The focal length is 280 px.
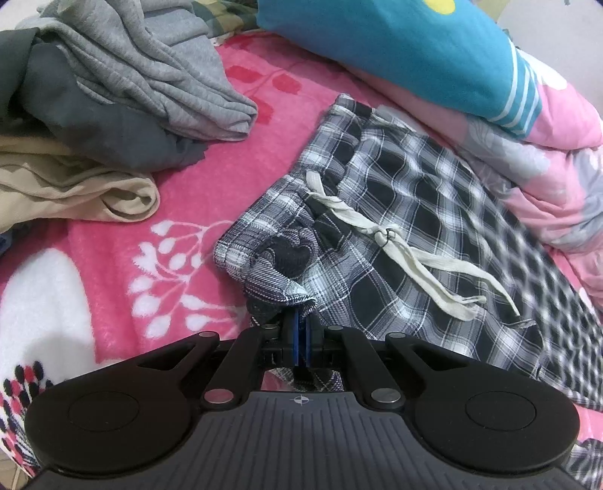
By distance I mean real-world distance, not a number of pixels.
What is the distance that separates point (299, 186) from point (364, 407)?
18.9cm

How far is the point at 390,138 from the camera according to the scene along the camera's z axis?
31.3cm

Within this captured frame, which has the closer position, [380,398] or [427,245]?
[380,398]

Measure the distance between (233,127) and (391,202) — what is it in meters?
0.17

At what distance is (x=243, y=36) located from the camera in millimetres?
379

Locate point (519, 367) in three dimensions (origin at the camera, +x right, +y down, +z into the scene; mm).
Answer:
(234, 130, 216)

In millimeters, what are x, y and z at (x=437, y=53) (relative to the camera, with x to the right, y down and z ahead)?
(177, -255, 275)

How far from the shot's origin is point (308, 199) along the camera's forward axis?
0.22 metres

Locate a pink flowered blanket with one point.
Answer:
(189, 177)

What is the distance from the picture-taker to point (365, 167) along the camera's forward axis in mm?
276

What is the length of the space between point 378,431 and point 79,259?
0.641 ft

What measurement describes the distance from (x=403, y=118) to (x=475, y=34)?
18.9cm

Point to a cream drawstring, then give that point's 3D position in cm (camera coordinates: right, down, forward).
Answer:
(400, 242), at (8.5, -0.4, 23.7)

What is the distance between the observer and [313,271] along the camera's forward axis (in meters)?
0.19

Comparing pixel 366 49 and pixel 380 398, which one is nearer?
pixel 380 398

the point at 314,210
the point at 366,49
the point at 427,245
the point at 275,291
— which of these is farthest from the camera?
the point at 366,49

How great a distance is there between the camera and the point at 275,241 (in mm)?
186

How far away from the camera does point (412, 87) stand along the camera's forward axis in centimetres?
34.2

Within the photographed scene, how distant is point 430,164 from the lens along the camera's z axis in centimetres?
34.2
